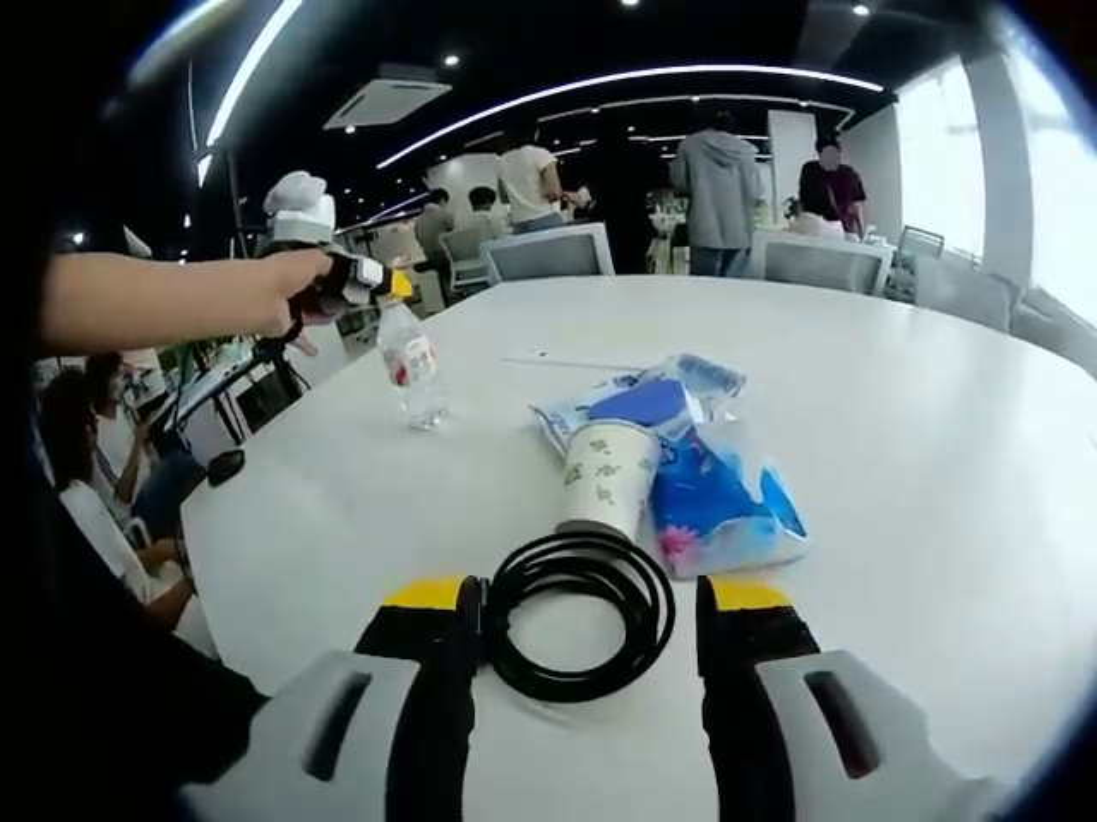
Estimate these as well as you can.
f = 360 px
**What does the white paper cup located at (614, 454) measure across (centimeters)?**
6.0 centimeters

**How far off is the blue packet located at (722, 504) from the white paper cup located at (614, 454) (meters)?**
0.081 meters

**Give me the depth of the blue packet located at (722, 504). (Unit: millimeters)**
225 millimeters

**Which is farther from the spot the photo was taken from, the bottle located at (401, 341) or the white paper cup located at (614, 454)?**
the bottle

